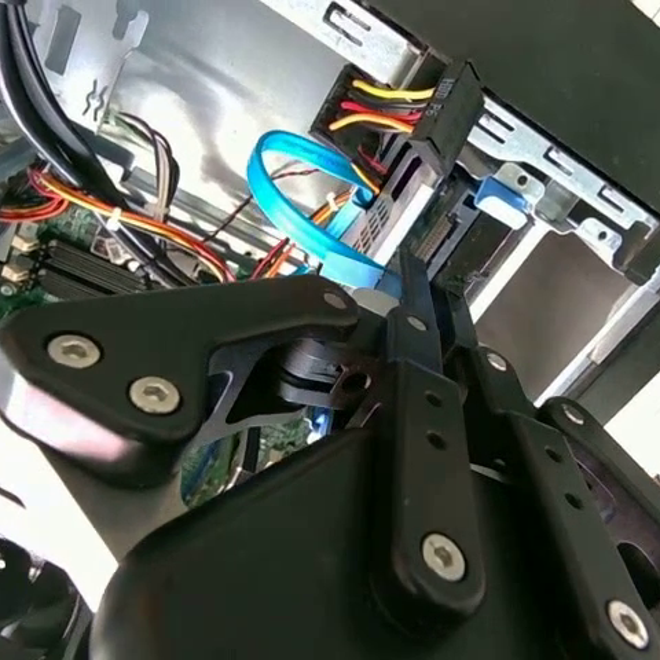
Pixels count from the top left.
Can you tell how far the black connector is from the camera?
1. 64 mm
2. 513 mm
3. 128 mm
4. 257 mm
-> 3
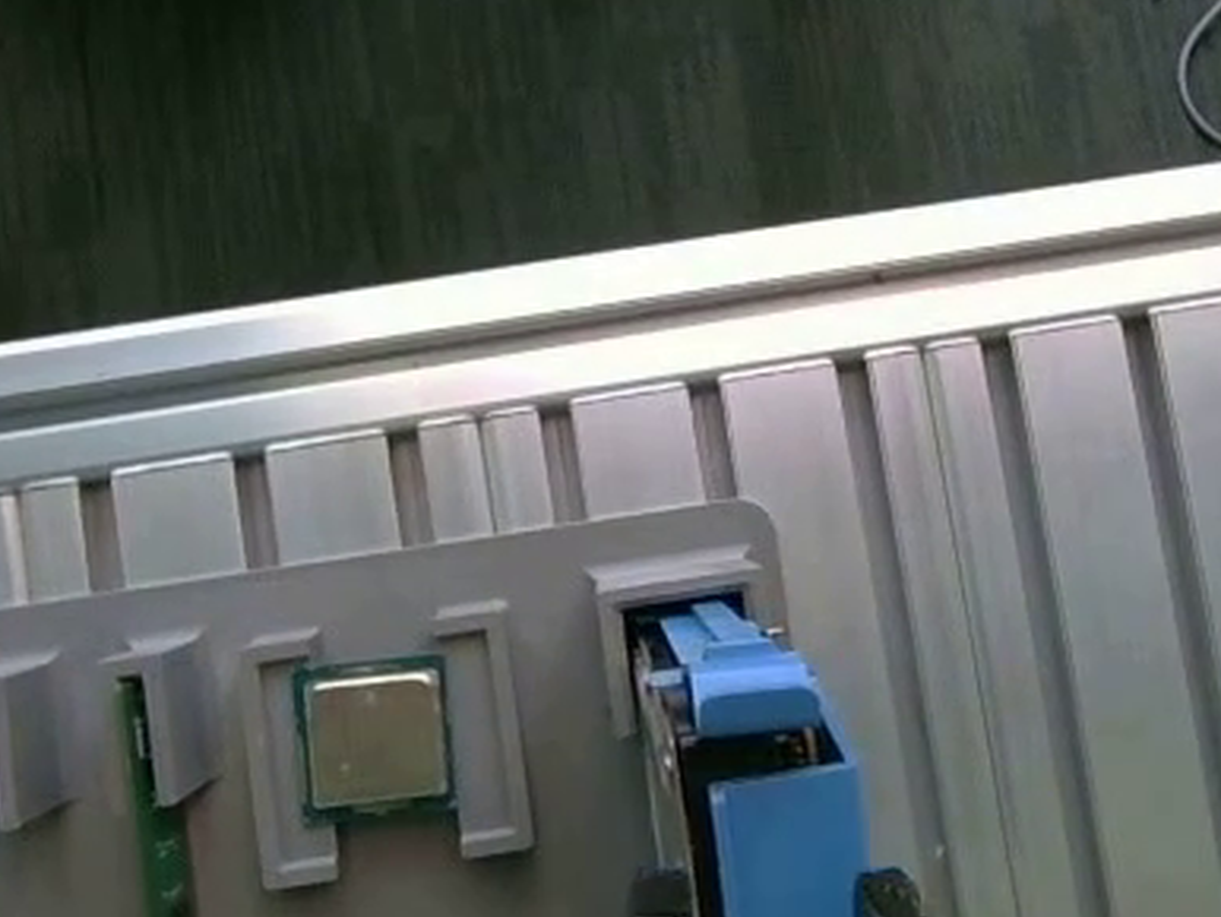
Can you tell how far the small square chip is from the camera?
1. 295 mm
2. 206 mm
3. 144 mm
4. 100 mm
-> 1
